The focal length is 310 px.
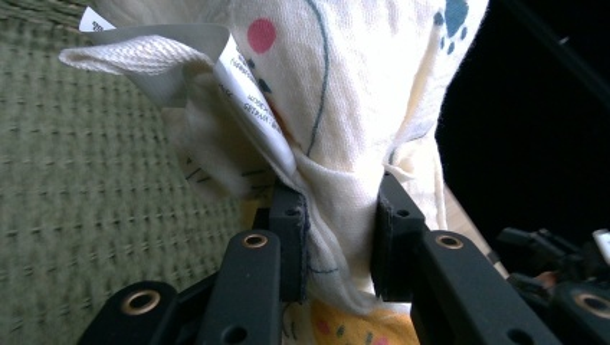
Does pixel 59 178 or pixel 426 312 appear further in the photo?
pixel 59 178

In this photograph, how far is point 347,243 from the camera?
8.8 centimetres

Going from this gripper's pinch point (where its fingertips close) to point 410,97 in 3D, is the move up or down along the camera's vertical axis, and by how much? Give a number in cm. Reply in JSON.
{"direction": "up", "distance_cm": 2.9}

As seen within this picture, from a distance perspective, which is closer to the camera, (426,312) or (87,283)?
(426,312)

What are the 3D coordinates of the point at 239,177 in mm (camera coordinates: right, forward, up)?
(-21, 101, -2)

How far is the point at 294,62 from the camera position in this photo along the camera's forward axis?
0.074 meters

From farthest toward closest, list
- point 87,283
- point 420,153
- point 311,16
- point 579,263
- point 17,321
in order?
1. point 579,263
2. point 87,283
3. point 17,321
4. point 420,153
5. point 311,16

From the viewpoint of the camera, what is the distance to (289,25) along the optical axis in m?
0.072

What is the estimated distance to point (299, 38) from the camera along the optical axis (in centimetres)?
7.2

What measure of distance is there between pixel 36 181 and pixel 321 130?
0.219 metres

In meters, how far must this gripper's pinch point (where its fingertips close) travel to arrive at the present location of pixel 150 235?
0.172

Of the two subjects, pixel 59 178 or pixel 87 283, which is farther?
pixel 59 178

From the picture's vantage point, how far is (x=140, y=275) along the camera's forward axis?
0.684ft

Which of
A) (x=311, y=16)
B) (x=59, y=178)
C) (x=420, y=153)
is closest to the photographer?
(x=311, y=16)

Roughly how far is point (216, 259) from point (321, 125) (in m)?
0.201

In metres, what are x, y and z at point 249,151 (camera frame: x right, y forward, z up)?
(-0.017, 0.095, 0.006)

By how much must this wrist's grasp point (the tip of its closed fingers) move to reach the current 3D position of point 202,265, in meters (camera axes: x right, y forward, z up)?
(-0.088, 0.124, -0.063)

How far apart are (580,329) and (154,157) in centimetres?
28.0

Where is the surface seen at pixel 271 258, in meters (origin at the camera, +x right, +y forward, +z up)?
(-0.007, 0.066, -0.018)

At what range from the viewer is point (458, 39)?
0.085 metres

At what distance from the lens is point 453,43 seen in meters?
0.085

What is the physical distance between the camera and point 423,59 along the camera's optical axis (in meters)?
0.084

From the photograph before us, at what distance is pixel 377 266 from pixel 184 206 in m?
0.209

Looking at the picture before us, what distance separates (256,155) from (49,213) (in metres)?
0.183

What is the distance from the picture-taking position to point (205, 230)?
256 mm

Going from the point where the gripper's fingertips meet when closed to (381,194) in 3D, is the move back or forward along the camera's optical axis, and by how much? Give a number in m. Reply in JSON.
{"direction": "back", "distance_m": 0.028}

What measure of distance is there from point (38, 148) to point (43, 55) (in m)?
0.096
